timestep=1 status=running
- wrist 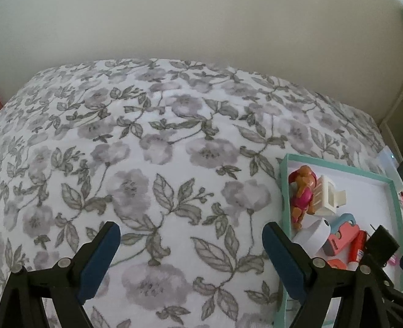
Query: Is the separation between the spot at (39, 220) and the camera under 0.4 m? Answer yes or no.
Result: yes
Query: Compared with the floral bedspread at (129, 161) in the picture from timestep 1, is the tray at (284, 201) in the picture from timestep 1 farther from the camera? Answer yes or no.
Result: no
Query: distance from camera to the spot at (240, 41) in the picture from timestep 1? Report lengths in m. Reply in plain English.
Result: The z-distance from the camera to the spot at (240, 41) in the picture from timestep 1 is 0.398 m.
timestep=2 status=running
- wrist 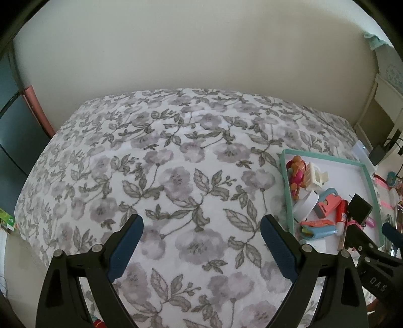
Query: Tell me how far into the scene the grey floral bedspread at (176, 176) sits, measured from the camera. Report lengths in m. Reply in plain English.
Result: Looking through the camera, the grey floral bedspread at (176, 176) is about 0.292 m away.
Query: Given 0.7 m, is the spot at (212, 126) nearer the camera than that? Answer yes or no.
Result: yes
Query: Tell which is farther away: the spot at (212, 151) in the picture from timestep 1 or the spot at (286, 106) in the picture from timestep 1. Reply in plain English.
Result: Of the spot at (212, 151) in the picture from timestep 1 and the spot at (286, 106) in the picture from timestep 1, the one with the larger depth is the spot at (286, 106) in the picture from timestep 1.
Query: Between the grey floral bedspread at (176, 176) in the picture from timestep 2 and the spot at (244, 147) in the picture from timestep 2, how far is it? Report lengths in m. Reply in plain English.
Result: A straight line from the spot at (244, 147) in the picture from timestep 2 to the grey floral bedspread at (176, 176) in the picture from timestep 2 would be 0.156 m long.
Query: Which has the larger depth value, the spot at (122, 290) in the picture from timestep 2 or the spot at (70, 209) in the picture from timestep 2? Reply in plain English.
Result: Out of the spot at (122, 290) in the picture from timestep 2 and the spot at (70, 209) in the picture from timestep 2, the one further from the camera is the spot at (70, 209) in the picture from timestep 2.
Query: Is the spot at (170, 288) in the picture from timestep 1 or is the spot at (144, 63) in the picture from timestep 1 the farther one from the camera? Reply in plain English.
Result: For the spot at (170, 288) in the picture from timestep 1 versus the spot at (144, 63) in the picture from timestep 1, the deeper object is the spot at (144, 63) in the picture from timestep 1.
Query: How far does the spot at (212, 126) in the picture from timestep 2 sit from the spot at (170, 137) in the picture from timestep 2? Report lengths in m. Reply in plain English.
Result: In the real scene, the spot at (170, 137) in the picture from timestep 2 and the spot at (212, 126) in the picture from timestep 2 are separated by 0.102 m, point to point.
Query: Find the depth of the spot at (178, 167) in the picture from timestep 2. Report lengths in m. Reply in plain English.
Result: The spot at (178, 167) in the picture from timestep 2 lies at roughly 0.305 m from the camera.
